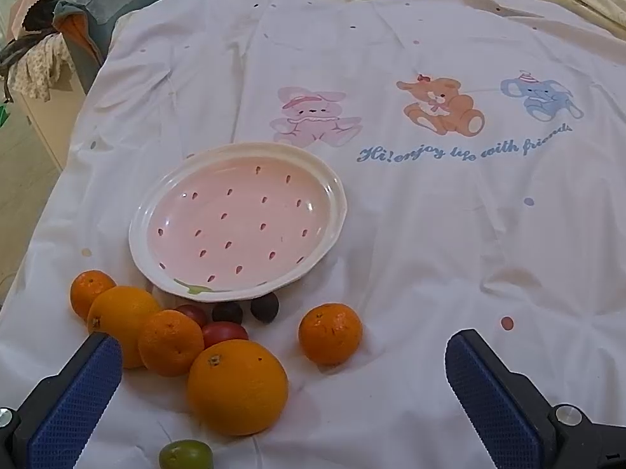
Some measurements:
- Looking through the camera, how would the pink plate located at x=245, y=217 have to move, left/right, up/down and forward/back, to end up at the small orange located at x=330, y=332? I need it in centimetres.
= right: 6.8 / down: 7.7 / back: 13.3
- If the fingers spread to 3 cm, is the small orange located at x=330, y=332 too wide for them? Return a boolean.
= True
